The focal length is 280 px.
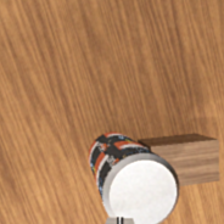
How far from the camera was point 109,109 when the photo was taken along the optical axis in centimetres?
30.9

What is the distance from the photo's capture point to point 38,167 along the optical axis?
0.984 feet

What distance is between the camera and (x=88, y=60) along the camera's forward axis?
0.997 ft

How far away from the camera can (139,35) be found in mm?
311

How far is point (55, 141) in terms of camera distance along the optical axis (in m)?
0.30
